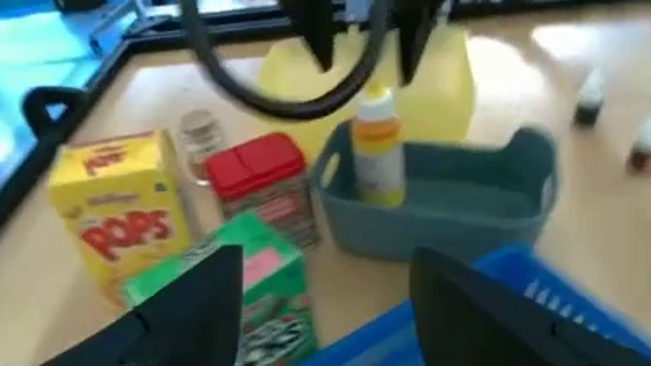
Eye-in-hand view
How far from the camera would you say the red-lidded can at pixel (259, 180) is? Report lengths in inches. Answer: 13.5in
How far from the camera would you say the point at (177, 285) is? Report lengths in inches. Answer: 3.3in
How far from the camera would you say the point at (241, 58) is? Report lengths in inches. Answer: 26.3in
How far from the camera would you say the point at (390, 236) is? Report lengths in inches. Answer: 14.0in
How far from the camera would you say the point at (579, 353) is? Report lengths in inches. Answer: 2.6in
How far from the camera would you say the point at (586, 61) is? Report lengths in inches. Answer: 22.0in
